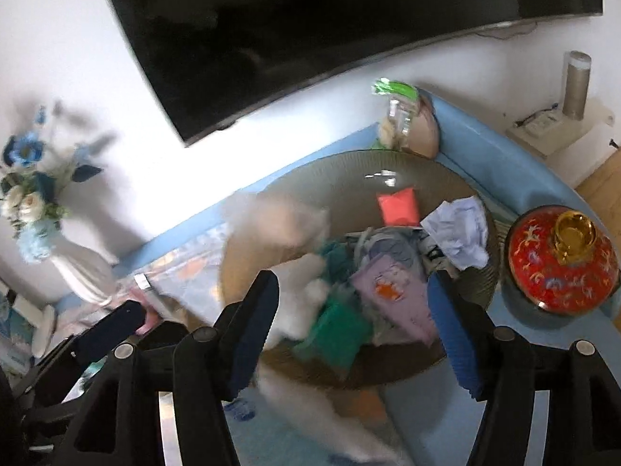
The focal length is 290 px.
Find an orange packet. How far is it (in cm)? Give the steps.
Position in the image: (397, 206)
Edge pixels: (381, 214), (418, 205)
Size in pixels = sqrt((418 - 381)**2 + (214 - 205)**2) = 38 px
Real size ~ 4.5 cm
Depth = focal length * real size / size in pixels = 290 * 4.5 / 38 = 34.3 cm
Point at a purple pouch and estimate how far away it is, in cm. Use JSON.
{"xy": [395, 292], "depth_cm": 23.8}
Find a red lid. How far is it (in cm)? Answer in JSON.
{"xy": [564, 261], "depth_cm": 17.2}
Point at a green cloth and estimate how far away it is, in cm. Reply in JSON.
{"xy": [336, 332], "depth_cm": 21.6}
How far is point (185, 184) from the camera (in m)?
0.45
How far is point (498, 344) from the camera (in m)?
0.07
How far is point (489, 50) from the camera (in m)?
0.51
